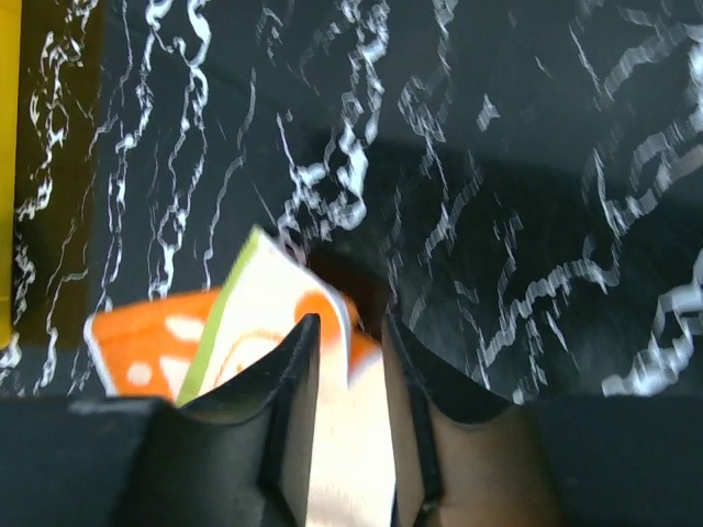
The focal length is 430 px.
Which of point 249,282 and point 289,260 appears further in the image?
point 249,282

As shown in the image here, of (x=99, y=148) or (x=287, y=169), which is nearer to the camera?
(x=287, y=169)

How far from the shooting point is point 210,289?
308 millimetres

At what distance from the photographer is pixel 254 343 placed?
27.0cm

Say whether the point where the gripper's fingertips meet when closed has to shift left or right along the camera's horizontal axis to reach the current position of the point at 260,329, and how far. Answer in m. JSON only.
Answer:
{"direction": "left", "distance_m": 0.057}

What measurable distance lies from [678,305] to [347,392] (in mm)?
187

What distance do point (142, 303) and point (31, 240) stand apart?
142mm

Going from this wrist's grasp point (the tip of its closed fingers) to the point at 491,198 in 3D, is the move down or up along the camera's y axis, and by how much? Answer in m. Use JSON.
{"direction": "up", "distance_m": 0.059}

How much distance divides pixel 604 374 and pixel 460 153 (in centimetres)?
14.3

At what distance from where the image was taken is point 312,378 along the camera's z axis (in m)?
0.118

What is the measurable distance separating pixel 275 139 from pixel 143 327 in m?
0.172

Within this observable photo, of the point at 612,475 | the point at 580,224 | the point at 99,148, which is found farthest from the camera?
the point at 99,148

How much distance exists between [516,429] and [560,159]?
227mm

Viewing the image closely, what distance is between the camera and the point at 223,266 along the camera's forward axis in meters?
0.308

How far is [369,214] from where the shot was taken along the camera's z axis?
0.268 metres

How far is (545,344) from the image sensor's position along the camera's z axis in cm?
23.4

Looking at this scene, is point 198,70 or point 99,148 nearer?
point 198,70

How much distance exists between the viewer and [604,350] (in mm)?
224

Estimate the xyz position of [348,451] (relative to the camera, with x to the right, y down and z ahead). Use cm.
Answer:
(-0.5, 11.9, 27.7)

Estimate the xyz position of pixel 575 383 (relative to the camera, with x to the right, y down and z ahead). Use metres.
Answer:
(0.118, 0.062, 0.230)

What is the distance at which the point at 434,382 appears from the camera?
0.086 m

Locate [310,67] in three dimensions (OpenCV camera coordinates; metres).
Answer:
(-0.030, -0.131, 0.279)

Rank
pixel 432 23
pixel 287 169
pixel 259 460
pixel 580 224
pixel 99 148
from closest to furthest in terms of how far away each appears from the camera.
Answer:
1. pixel 259 460
2. pixel 580 224
3. pixel 432 23
4. pixel 287 169
5. pixel 99 148

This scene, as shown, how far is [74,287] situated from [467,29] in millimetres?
361

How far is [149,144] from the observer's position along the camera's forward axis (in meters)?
0.329

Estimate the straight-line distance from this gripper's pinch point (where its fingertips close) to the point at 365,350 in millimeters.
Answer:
112

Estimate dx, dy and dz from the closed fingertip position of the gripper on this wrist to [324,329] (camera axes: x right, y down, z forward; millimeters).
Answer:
(-15, 14, 84)
